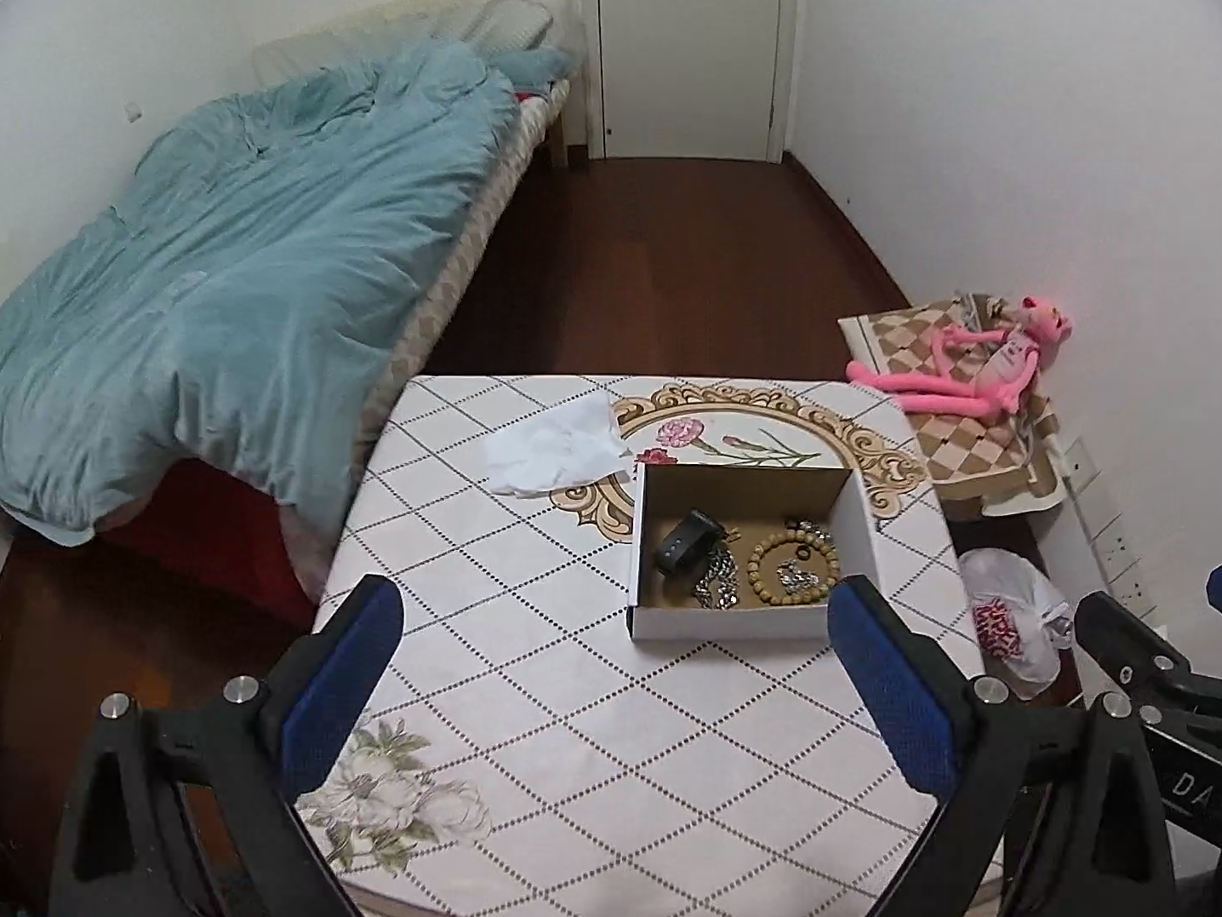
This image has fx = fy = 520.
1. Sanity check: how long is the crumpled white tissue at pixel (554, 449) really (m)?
0.131 m
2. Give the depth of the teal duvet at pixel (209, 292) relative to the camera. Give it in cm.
41.3 cm
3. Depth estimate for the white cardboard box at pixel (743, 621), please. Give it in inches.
12.9 in
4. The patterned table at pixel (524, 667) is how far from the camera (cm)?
35.5 cm
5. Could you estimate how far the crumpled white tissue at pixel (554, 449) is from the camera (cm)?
48.5 cm
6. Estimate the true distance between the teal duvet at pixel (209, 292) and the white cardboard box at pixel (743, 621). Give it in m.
0.582 m
